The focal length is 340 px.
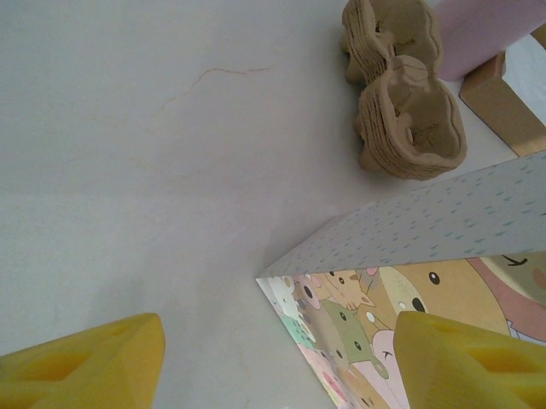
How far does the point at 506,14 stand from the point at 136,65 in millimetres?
403

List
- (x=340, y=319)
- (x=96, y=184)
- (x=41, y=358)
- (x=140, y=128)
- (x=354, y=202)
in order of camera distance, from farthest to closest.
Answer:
(x=354, y=202), (x=140, y=128), (x=96, y=184), (x=340, y=319), (x=41, y=358)

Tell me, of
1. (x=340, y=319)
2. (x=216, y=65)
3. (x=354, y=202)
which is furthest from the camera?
(x=354, y=202)

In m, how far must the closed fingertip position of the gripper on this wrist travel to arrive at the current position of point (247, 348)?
0.203

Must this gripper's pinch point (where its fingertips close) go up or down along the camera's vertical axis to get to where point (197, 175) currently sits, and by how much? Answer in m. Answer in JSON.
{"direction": "up", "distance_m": 0.060}

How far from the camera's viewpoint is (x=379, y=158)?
31.9 cm

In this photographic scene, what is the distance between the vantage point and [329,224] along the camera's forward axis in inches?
12.30

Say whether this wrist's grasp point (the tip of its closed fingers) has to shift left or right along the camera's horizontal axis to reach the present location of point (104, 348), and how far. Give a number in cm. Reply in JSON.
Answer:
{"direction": "left", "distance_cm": 3.7}

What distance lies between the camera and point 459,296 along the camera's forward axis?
135mm

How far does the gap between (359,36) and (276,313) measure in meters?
0.283

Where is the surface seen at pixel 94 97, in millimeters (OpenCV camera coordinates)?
(-148, -88, 275)

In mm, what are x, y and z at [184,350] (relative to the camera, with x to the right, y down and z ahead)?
(-68, 113, 257)

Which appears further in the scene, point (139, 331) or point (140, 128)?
point (140, 128)

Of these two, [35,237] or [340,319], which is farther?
[35,237]

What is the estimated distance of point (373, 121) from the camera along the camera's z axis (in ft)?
1.039

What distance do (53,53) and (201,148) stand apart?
0.140m

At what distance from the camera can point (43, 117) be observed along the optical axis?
257 mm

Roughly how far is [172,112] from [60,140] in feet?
0.300

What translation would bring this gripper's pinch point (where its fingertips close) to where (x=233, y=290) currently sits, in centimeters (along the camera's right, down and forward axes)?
(-3.6, 3.8, 19.0)

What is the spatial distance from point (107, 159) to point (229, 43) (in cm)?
17.4

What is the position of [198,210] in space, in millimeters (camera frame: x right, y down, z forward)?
(-64, 5, 288)

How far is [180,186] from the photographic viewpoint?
0.941ft

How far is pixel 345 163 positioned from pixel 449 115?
0.115 metres

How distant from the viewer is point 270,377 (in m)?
0.278

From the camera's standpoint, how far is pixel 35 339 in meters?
0.222

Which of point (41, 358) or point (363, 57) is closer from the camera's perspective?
point (41, 358)

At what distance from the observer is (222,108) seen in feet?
1.052
